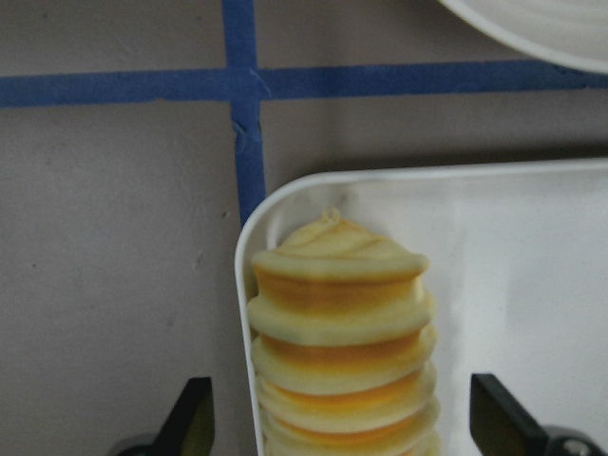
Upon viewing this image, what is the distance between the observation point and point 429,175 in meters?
0.15

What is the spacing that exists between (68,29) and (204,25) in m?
0.04

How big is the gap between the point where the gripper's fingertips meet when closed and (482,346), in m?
0.07

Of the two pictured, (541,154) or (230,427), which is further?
(230,427)

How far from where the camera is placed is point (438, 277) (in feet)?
0.57

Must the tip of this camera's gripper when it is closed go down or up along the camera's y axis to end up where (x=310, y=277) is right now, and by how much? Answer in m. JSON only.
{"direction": "up", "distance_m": 0.043}

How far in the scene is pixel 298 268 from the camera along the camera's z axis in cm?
13.5

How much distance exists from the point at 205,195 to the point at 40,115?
0.06 metres

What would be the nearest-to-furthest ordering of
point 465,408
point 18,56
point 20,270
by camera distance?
point 18,56
point 20,270
point 465,408

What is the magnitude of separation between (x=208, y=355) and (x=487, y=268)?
0.12 meters

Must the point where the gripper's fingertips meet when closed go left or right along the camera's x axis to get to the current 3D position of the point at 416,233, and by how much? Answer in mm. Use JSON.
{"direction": "right", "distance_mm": 30}

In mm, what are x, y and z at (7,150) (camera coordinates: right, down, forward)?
(-105, -27, 155)

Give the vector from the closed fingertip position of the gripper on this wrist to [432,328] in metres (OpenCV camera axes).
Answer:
(0.038, -0.018, 0.014)

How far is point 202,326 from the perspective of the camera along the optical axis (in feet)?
0.60

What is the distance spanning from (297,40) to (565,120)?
0.10 m

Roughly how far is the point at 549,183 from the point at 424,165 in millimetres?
46

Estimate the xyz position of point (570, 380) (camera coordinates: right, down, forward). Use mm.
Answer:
(115, 66, 191)

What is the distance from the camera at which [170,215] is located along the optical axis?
0.539ft

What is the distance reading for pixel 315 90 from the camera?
0.15m

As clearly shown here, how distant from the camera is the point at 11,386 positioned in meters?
0.19

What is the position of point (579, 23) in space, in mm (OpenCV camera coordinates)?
(82, -62, 132)

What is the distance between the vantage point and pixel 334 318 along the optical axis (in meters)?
0.13

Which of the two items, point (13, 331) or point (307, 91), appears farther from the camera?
point (13, 331)

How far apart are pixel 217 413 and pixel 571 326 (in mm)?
156

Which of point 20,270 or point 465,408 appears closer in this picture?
point 20,270

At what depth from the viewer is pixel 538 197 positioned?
16.1 centimetres

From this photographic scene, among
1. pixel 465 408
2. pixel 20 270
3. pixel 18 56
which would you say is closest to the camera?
pixel 18 56
